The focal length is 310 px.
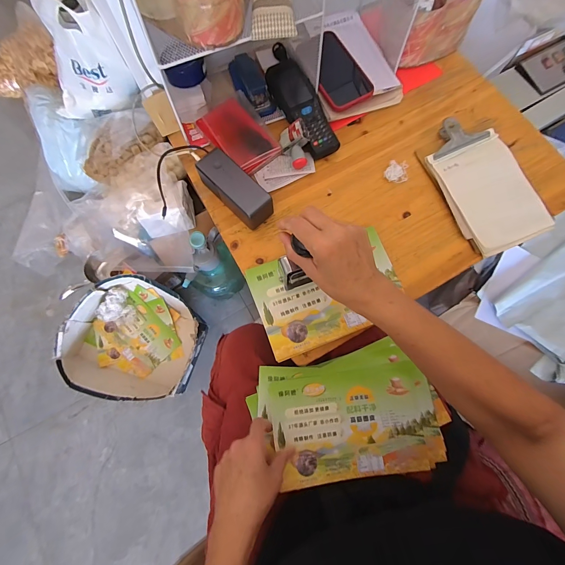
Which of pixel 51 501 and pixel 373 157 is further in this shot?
pixel 51 501

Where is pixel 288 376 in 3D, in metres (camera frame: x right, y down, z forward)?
(0.009, 0.141, 0.464)

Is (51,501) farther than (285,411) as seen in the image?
Yes

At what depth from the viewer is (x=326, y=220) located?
0.322 metres

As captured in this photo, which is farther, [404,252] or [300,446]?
[404,252]

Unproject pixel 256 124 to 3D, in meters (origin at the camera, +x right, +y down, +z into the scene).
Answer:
(-0.045, -0.269, 0.526)

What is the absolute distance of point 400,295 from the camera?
0.339 m

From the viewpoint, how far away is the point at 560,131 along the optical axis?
1.012m

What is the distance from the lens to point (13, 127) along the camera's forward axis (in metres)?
1.244

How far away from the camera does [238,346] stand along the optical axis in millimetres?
484

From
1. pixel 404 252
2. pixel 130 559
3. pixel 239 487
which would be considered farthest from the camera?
pixel 130 559

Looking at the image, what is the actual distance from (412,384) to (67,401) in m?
1.018

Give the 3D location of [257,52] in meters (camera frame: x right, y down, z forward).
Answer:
(-0.047, -0.433, 0.581)

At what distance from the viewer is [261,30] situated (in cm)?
39.6

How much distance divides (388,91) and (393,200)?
19.5cm

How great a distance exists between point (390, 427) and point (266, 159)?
0.457 m

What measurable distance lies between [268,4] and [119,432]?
3.443ft

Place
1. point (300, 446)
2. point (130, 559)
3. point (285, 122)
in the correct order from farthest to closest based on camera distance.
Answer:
point (130, 559), point (285, 122), point (300, 446)

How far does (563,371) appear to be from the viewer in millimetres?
675

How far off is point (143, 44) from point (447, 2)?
0.483 meters

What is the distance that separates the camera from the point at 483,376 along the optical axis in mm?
321

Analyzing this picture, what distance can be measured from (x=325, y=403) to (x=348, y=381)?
47 millimetres

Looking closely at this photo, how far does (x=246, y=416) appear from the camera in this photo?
1.509ft
